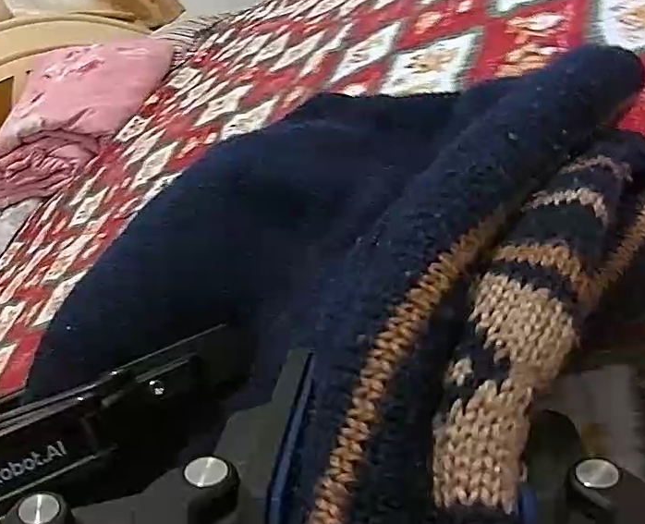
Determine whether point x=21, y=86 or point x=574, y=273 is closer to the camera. I'd say point x=574, y=273.
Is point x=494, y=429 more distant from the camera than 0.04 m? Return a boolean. True
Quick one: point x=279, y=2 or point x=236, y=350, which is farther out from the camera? I think point x=279, y=2.
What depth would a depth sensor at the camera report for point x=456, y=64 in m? That's 0.43 m.
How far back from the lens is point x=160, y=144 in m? About 0.85 m from the camera.
